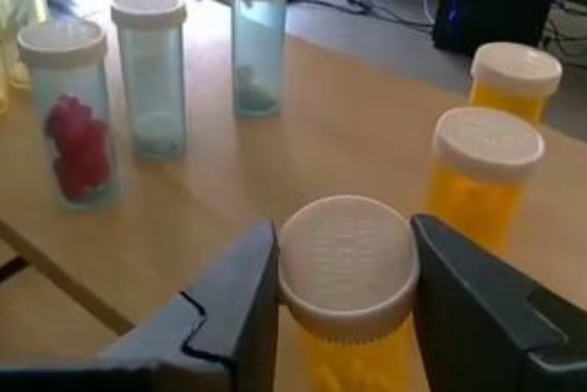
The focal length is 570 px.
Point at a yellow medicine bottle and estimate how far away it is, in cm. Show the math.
Position in the image: (348, 249)
Endpoints: (298, 324), (409, 324)
Apparent size = 409 - 298 = 111 px
Real size ≈ 1.9 cm
Depth = focal length × real size / apparent size = 570 × 1.9 / 111 = 9.8 cm
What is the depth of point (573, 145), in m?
0.252
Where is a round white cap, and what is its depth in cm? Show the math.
Position in the image: (517, 69)
Endpoints: (473, 58), (558, 80)
Apparent size = √((558 - 473)² + (80 - 58)²) = 88 px
Real size ≈ 2.6 cm
Depth = focal length × real size / apparent size = 570 × 2.6 / 88 = 16.8 cm
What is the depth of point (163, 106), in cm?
21.6
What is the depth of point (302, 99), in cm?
27.3
